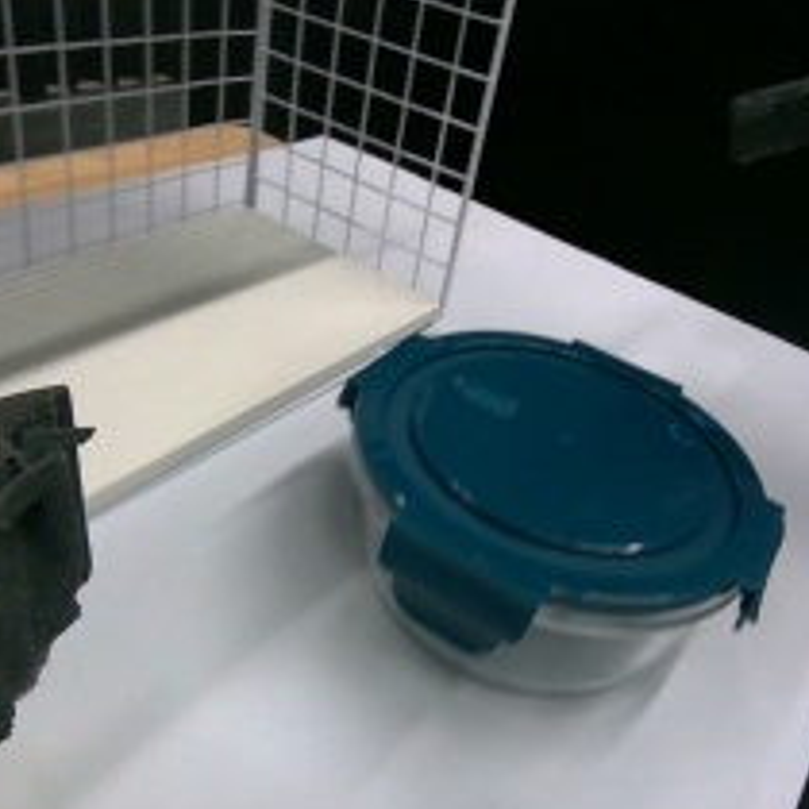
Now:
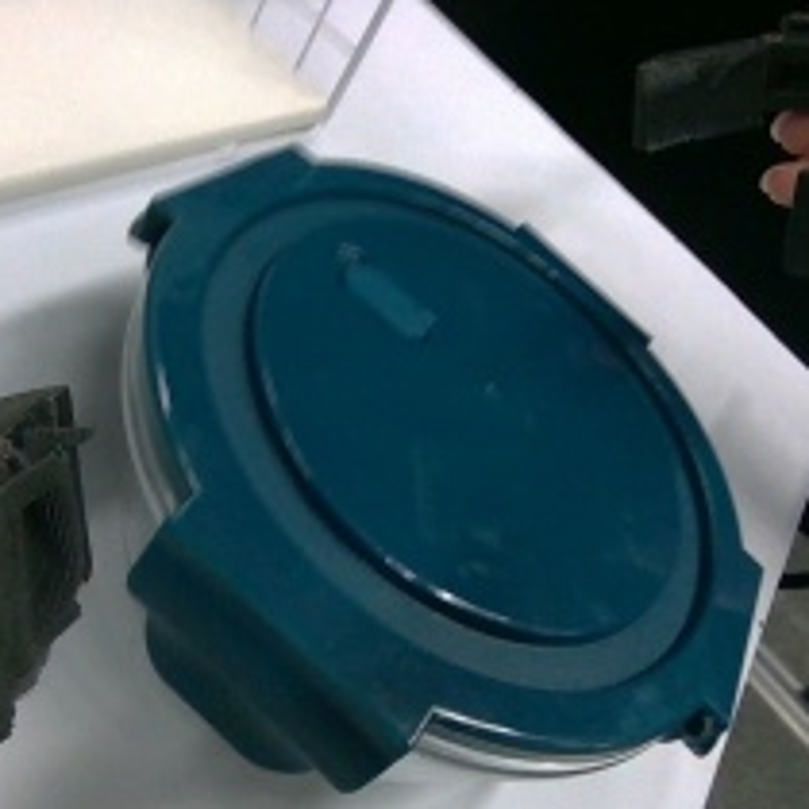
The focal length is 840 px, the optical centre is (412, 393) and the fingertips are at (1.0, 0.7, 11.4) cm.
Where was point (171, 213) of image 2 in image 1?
[358, 385]
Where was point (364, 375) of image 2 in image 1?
[482, 441]
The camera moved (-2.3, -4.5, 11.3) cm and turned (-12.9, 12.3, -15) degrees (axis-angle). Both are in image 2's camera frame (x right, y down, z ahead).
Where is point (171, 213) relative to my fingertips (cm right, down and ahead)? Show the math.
Match in image 1: (358, 385)
Lens distortion: small
With the camera's turn undone = (358, 385) rotated by (12.9, -12.3, 15) degrees = (198, 150)
Parallax in y = 150 − 213 = -63 px
Pixels from centre = 150 − 393 = -243 px
Depth = (focal length × move down − pixels from centre × move ahead) ÷ parallax = (840 × (-4.5) − (-243) × 11.3) ÷ (-63) = (-3780 − (-2745.9)) ÷ (-63) = -1034.1 ÷ (-63) = 16.4 cm
Right of the camera = (x − centre x) × depth ÷ focal length = (171 − 412) × 16.4 ÷ 840 = -4.7 cm
Down from the camera = (y − centre y) × depth ÷ focal length = (213 − 393) × 16.4 ÷ 840 = -3.5 cm
From the fingertips = (right, down, depth) − fingertips = (-4.7, -3.5, 16.4) − (1.0, 0.7, 11.4) = (-5.7, -4.2, 5.0) cm
Is that point where the fingertips would close? no
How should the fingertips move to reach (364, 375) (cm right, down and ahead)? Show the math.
Match in image 1: (482, 441)
Lens distortion: small
With the camera's turn undone = (482, 441) rotated by (12.9, -12.3, 15) degrees = (312, 245)
Parallax in y = 245 − 375 = -130 px
Pixels from centre = 245 − 393 = -148 px
Depth = (focal length × move down − pixels from centre × move ahead) ÷ parallax = (840 × (-4.5) − (-148) × 11.3) ÷ (-130) = (-3780 − (-1672.4)) ÷ (-130) = -2107.6 ÷ (-130) = 16.2 cm
Right of the camera = (x − centre x) × depth ÷ focal length = (364 − 412) × 16.2 ÷ 840 = -0.9 cm
Down from the camera = (y − centre y) × depth ÷ focal length = (375 − 393) × 16.2 ÷ 840 = -0.3 cm
From the fingertips = (right, down, depth) − fingertips = (-0.9, -0.3, 16.2) − (1.0, 0.7, 11.4) = (-1.9, -1.0, 4.8) cm
Is that point where the fingertips would close? no
